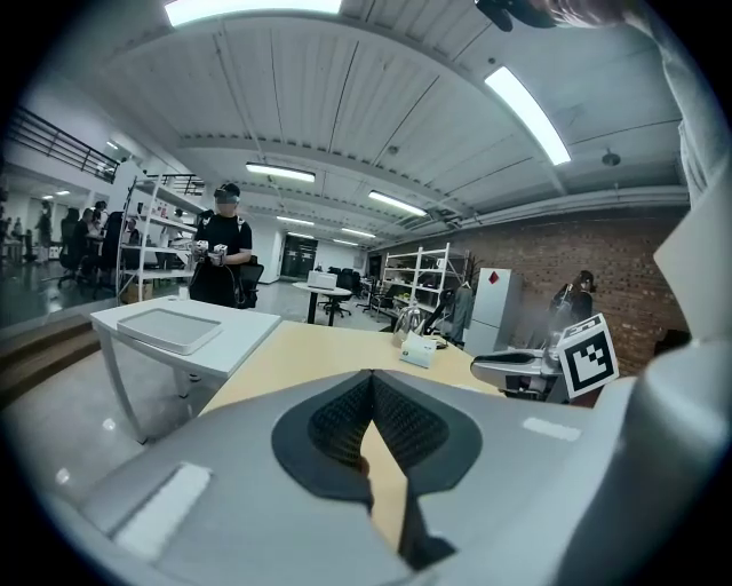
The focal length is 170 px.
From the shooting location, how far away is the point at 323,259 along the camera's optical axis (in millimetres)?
5562

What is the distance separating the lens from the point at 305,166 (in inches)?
102.40

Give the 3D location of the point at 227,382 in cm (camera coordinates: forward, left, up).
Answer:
(33.6, 36.2, -24.4)

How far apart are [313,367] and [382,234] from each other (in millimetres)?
5235

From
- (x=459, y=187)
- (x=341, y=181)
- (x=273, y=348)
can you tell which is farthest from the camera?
(x=341, y=181)

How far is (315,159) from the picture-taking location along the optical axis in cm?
215.3

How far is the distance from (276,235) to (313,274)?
365.8cm

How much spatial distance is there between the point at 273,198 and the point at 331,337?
4.77 m

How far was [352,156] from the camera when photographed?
225.7cm

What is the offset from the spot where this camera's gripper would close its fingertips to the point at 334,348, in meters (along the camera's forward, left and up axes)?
(0.587, 0.150, -0.202)

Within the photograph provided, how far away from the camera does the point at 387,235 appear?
17.539 ft

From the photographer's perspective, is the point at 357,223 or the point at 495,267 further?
the point at 357,223

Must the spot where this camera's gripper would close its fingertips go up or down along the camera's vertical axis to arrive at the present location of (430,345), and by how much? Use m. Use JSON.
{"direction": "down", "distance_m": 0.187}

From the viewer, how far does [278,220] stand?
199.54 inches

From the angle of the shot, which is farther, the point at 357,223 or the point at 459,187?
the point at 357,223

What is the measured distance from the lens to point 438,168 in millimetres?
2194

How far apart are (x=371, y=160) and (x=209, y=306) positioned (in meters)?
2.75

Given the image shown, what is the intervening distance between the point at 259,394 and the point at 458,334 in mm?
3084

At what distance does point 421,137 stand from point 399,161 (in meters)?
0.60

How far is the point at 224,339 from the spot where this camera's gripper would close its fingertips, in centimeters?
69.3

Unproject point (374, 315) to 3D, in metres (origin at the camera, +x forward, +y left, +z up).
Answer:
(4.739, -0.175, -0.761)

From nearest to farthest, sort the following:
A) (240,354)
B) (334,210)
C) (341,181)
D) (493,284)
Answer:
(240,354), (493,284), (341,181), (334,210)

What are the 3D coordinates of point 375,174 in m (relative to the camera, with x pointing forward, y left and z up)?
(2.452, -0.118, 1.803)

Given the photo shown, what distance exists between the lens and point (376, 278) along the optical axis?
17.061 ft

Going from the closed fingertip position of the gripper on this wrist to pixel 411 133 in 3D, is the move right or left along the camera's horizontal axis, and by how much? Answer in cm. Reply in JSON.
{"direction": "right", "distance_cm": 50.5}

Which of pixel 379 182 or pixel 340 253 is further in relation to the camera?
pixel 340 253

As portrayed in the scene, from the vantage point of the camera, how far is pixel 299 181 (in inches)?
125.93
